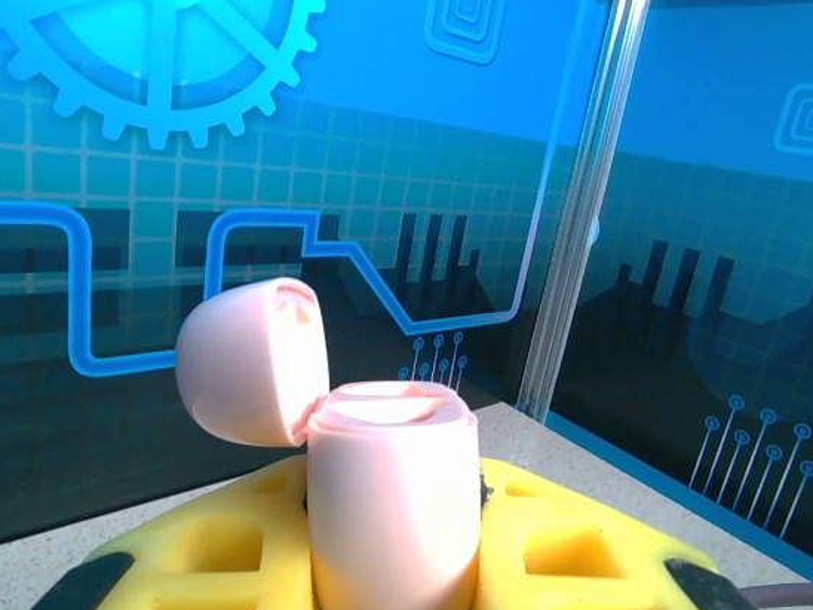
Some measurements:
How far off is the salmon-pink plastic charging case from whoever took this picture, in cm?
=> It's 6.7 centimetres away.
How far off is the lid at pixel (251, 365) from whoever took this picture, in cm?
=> It's 7.5 centimetres away.
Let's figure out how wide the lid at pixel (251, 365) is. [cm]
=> I'd put it at 2.1 centimetres.
